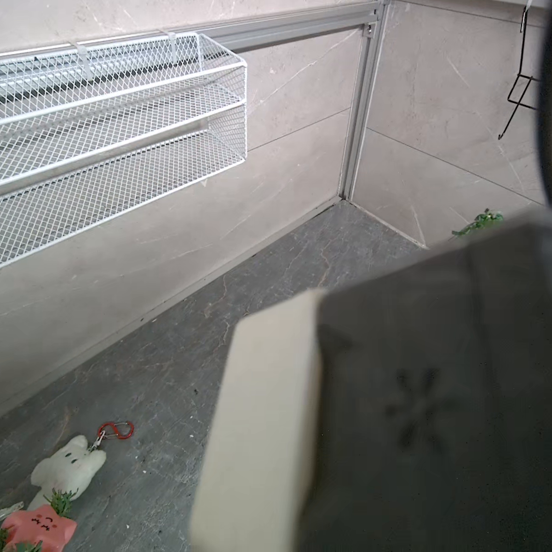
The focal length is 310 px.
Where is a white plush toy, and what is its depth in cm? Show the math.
Location: (65, 472)
Opposite edges: (49, 457), (77, 497)
Size in the image = √((77 - 49)² + (497 - 457)²) = 49 px
Physical size ≈ 6.4 cm
Depth = focal length × physical size / size in the image = 310 × 6.4 / 49 = 40.5 cm
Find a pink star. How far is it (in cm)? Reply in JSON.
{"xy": [34, 526], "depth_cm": 27.7}
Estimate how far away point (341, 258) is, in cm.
74.8
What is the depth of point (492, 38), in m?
0.54
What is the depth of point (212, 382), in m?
0.54
